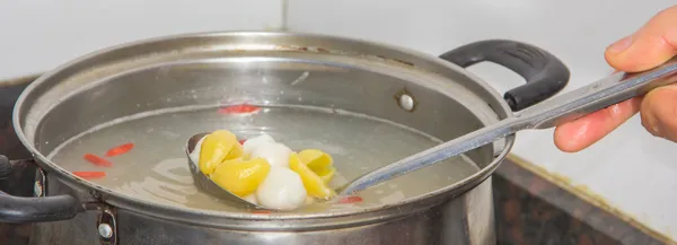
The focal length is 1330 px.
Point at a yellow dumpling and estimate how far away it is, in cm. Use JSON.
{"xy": [240, 175], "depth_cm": 61.8}
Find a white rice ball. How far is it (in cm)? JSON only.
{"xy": [281, 190], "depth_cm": 61.1}
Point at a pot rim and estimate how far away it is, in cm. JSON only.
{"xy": [222, 215], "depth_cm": 52.8}
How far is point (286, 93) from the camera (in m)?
0.772
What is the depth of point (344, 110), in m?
0.771
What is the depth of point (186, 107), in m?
0.764
